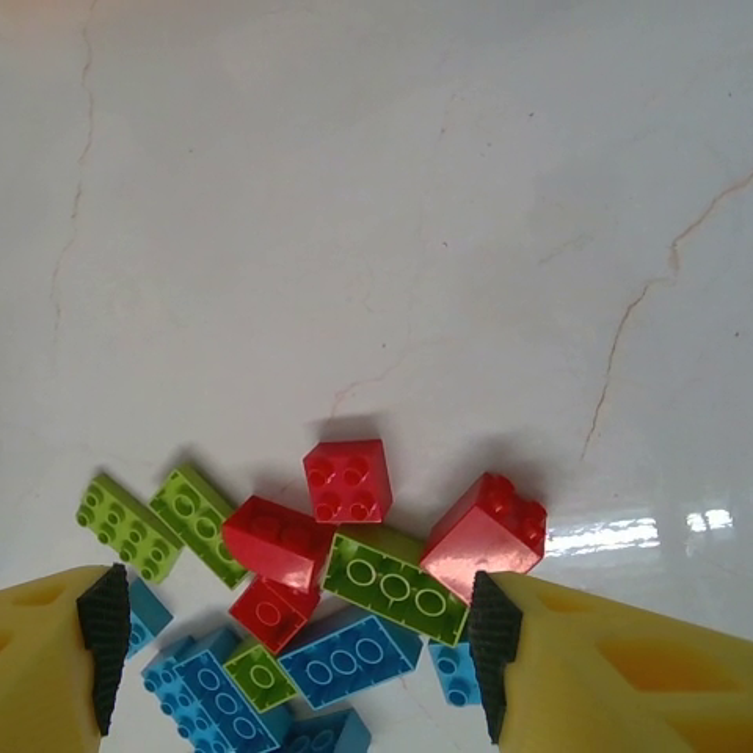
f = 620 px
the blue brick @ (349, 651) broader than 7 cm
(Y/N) N
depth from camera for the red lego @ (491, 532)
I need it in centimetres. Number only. 23.4
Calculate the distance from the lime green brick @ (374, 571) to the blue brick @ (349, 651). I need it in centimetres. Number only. 4.6
